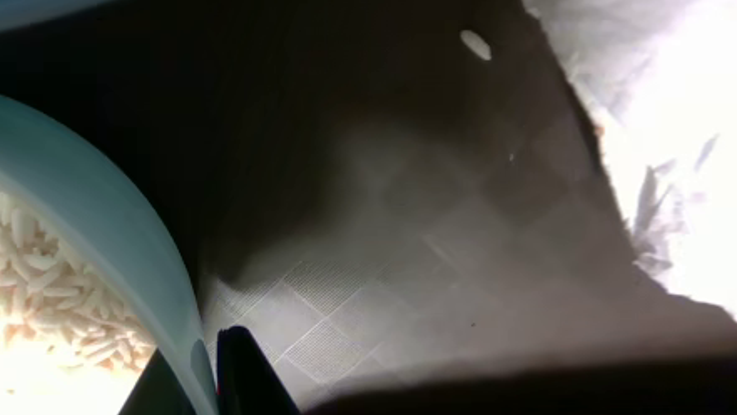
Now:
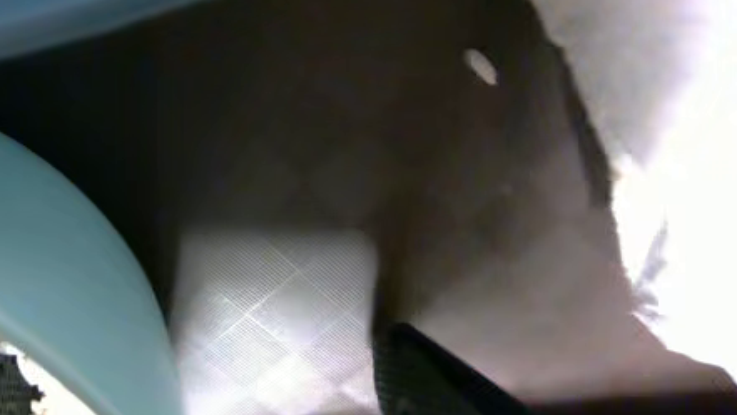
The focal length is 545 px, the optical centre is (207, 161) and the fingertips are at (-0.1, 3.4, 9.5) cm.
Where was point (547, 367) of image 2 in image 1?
[571, 333]
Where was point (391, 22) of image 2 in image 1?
[395, 10]
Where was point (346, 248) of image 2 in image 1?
[371, 218]
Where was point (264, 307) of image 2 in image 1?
[296, 273]
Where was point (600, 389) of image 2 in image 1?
[630, 353]
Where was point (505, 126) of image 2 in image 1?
[505, 100]
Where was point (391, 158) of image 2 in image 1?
[406, 133]
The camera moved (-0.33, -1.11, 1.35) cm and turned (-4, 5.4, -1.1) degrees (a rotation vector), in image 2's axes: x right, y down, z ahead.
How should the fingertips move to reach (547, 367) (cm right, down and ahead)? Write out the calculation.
In image 1: (571, 333)
Lens distortion: small
Corrected for the turn = (571, 333) rotated by (4, -5.4, 1.1) degrees = (492, 290)
Parallax in y = 290 - 367 = -77 px
Pixels from centre = 290 - 161 = 129 px
Depth = (focal length * move down - pixels from centre * move ahead) / parallax = (545 * (-1.11) - 129 * 1.35) / (-77) = (-604.95 - 174.15) / (-77) = -779.1 / (-77) = 10.1 cm
Right of the camera = (x - centre x) * depth / focal length = (547 - 207) * 10.1 / 545 = 6.3 cm
Down from the camera = (y - centre y) * depth / focal length = (367 - 161) * 10.1 / 545 = 3.8 cm
Offset = (right, down, depth) - fingertips = (6.3, 3.8, 10.1) - (-0.1, 3.4, 9.5) = (6.4, 0.4, 0.6) cm
Between the fingers? no
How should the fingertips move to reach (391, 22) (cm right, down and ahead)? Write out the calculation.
In image 1: (395, 10)
Lens distortion: small
Corrected for the turn = (395, 10) rotated by (4, -5.4, 1.1) degrees = (346, -24)
Parallax in y = -24 - 22 = -46 px
Pixels from centre = -24 - 161 = -185 px
Depth = (focal length * move down - pixels from centre * move ahead) / parallax = (545 * (-1.11) - (-185) * 1.35) / (-46) = (-604.95 - (-249.75)) / (-46) = -355.2 / (-46) = 7.7 cm
Right of the camera = (x - centre x) * depth / focal length = (391 - 207) * 7.7 / 545 = 2.6 cm
Down from the camera = (y - centre y) * depth / focal length = (22 - 161) * 7.7 / 545 = -2.0 cm
Offset = (right, down, depth) - fingertips = (2.6, -2.0, 7.7) - (-0.1, 3.4, 9.5) = (2.7, -5.4, -1.8) cm
Between the fingers? no
